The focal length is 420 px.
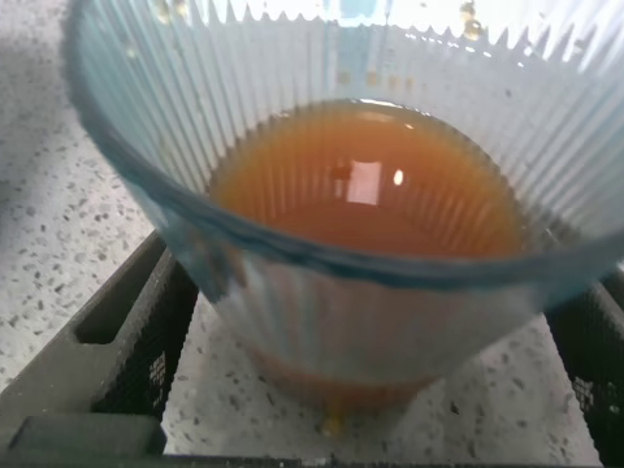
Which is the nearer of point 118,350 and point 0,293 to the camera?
point 118,350

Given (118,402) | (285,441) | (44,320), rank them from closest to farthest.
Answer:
(118,402) < (285,441) < (44,320)

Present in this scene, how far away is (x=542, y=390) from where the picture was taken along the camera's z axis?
0.427 feet

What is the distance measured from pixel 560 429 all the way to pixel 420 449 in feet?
0.146

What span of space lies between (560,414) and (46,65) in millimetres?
266

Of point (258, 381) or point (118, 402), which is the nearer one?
point (118, 402)

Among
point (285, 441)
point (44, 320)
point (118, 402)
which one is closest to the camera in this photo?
point (118, 402)

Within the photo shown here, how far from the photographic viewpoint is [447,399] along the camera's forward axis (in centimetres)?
12.8

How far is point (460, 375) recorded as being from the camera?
0.133 metres

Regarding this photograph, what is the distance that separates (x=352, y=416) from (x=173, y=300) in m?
0.067

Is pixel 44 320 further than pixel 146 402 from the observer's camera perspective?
Yes

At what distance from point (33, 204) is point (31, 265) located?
2.8 centimetres

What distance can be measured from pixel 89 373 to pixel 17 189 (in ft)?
0.450

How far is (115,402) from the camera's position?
0.226ft

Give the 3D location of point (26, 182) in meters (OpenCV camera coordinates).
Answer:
(-0.114, -0.021, 0.174)

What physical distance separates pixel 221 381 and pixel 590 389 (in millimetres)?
99

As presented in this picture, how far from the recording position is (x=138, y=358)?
0.077 metres

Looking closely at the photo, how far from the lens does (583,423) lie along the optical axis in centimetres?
12.5

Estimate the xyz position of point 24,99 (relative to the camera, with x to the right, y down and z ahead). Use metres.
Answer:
(-0.133, -0.062, 0.201)

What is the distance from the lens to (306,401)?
126 millimetres

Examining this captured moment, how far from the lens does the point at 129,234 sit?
16.0cm

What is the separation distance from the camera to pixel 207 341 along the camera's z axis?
13.8 centimetres

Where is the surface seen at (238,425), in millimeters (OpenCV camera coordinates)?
(-21, 56, 124)
